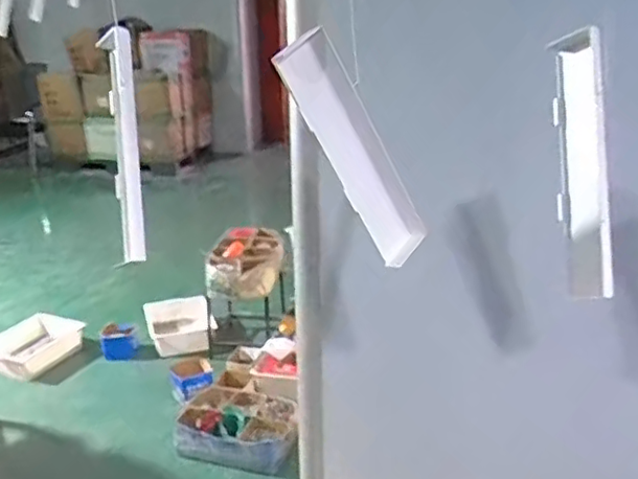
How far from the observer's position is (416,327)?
5.402ft

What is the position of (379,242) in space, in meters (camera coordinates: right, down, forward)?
(0.083, 0.004, 0.904)

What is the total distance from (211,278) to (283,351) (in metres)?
0.42

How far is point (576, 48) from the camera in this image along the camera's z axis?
807 mm

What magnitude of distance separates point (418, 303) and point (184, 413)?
3.644 feet

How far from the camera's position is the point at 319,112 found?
83.2 centimetres

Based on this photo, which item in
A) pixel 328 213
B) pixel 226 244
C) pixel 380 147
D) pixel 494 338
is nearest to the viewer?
pixel 380 147

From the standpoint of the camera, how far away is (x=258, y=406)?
231.0 cm

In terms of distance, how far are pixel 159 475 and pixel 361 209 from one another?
64.27 inches

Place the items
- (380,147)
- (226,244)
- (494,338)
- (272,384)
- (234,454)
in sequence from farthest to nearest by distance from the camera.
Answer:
(226,244)
(272,384)
(234,454)
(494,338)
(380,147)

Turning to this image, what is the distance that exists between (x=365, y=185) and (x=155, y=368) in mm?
1792

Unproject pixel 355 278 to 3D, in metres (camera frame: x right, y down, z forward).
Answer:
(0.086, 0.093, 1.553)

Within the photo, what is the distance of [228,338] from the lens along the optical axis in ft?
9.22

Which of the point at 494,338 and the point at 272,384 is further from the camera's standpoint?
the point at 272,384

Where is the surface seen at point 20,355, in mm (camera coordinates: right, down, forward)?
(-1222, 473, 2681)

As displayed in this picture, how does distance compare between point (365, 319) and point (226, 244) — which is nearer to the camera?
point (365, 319)

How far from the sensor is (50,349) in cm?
272.8

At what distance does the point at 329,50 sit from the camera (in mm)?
802

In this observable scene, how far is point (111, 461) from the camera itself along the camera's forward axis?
2.20m

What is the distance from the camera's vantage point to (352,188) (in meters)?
0.87

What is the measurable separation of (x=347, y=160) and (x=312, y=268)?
2.305 ft

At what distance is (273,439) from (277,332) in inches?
28.30

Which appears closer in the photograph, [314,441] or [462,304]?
[462,304]
